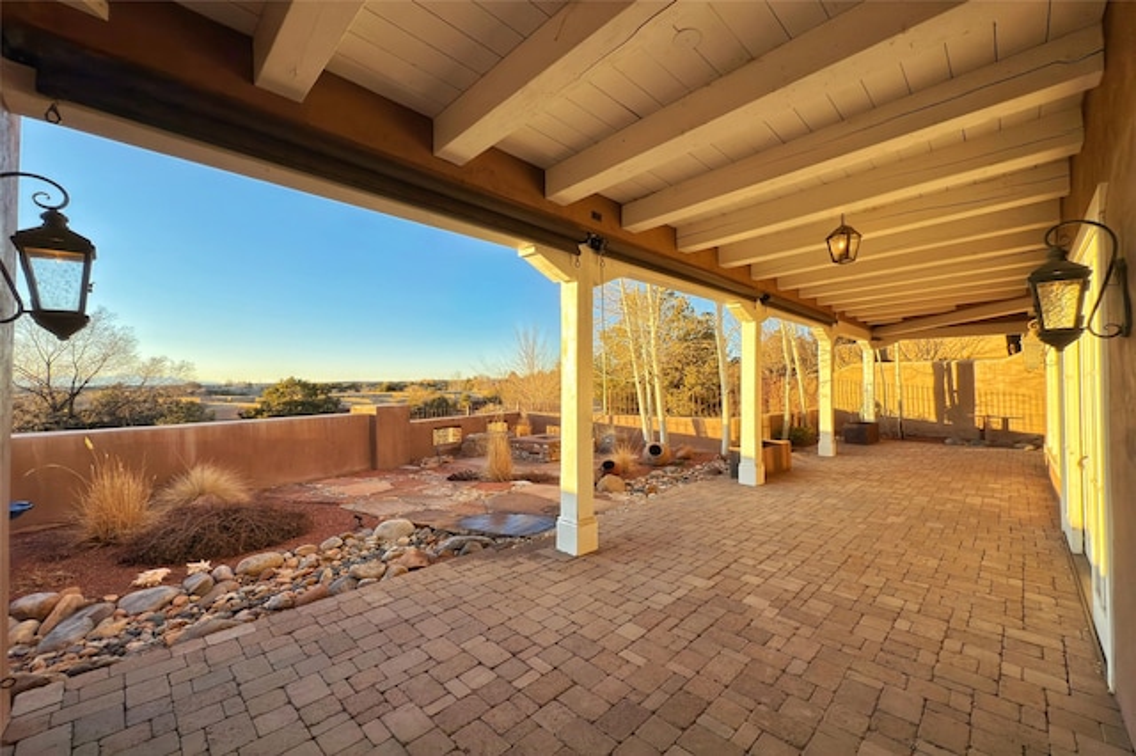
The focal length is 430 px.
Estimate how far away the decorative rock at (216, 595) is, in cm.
327.1
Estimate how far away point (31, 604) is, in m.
2.93
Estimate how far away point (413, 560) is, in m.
3.69
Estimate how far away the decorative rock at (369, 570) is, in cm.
344.8
